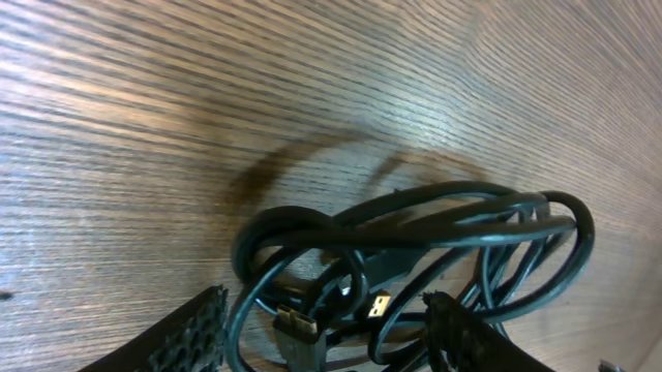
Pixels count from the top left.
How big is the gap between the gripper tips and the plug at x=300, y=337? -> 26 millimeters
